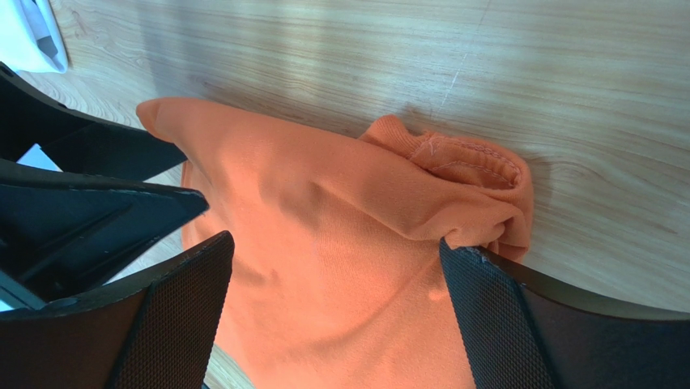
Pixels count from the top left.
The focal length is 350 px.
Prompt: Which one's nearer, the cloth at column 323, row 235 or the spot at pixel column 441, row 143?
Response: the spot at pixel column 441, row 143

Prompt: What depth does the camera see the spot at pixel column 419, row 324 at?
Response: 0.155 m

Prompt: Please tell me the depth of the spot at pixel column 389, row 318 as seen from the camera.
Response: 0.162 m

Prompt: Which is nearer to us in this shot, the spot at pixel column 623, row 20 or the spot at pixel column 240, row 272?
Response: the spot at pixel column 623, row 20

